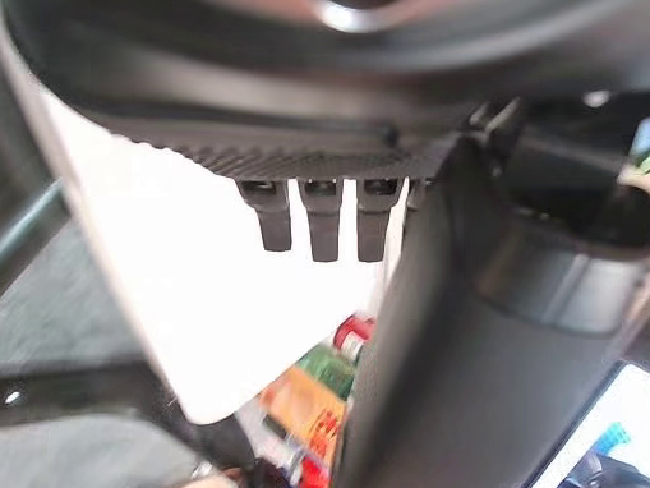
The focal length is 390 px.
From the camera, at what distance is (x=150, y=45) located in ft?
0.170

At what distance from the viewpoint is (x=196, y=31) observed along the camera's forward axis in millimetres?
50

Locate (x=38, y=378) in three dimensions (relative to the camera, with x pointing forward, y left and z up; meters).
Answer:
(0.293, 0.209, -0.099)

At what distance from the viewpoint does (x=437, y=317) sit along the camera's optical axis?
2.16 inches

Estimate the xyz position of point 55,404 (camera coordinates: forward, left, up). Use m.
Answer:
(0.313, 0.212, -0.127)

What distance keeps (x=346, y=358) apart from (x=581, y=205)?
451mm

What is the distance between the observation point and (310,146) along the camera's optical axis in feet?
0.219

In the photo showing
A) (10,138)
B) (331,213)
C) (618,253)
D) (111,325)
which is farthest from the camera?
(111,325)

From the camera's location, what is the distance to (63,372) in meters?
0.304

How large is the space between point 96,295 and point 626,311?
0.321 m

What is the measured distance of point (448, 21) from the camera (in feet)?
0.150

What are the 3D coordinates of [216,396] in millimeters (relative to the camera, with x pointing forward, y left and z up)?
(364, 102, -144)

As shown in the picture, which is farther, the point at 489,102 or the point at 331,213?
the point at 331,213

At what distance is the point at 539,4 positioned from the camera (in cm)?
4.2

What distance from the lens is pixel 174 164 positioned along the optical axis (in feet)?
0.745

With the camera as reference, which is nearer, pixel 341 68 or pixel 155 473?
pixel 341 68

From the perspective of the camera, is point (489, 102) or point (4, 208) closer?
point (489, 102)

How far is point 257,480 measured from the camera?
0.522 meters

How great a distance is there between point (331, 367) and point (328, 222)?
34.3 cm

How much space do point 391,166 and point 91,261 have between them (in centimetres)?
26.3

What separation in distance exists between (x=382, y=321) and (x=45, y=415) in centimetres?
35.5

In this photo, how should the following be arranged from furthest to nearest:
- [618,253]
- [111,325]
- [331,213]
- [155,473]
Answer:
[155,473] → [111,325] → [331,213] → [618,253]

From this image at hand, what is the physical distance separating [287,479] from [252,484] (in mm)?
49
